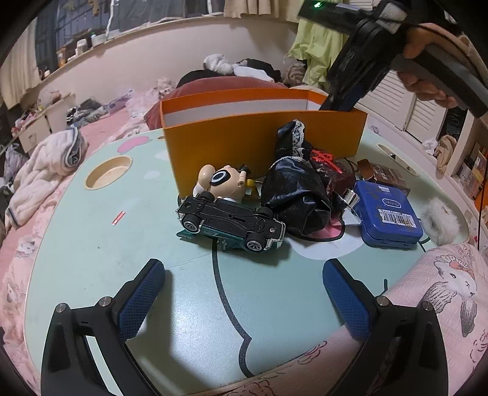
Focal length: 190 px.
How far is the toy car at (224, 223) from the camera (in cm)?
11.9
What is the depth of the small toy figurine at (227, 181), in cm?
13.6
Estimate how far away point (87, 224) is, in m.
0.14
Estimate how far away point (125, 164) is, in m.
0.23
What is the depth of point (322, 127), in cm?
16.9
